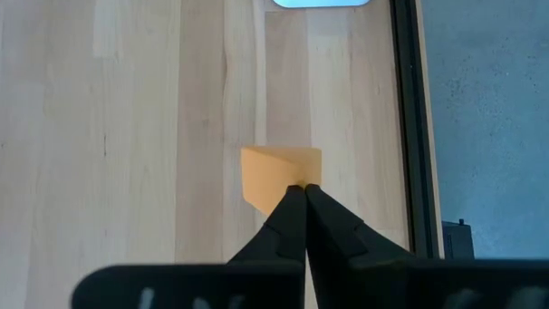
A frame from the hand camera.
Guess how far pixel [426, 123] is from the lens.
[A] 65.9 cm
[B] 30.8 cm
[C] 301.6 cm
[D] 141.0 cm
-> B
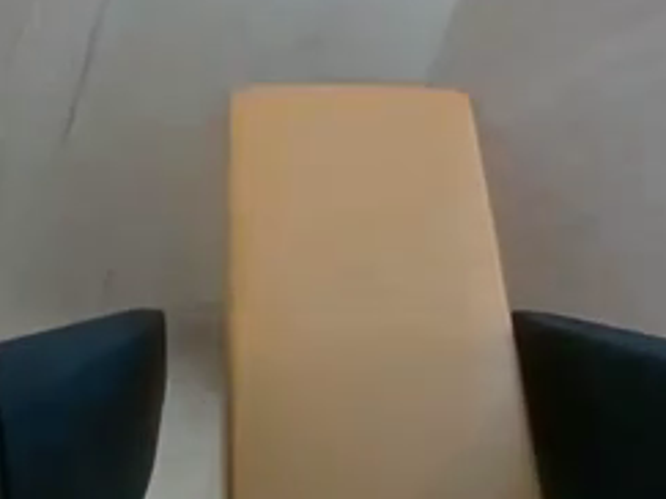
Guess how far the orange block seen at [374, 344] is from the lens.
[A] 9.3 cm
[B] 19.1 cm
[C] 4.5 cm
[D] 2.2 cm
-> A
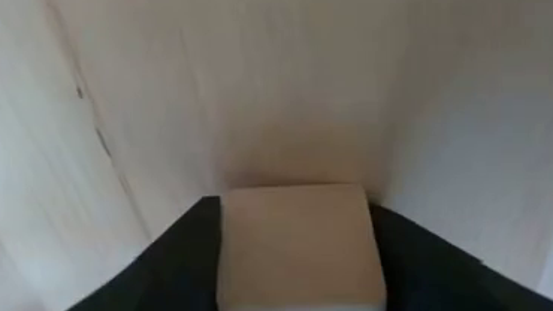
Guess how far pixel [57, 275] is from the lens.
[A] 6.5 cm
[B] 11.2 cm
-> B
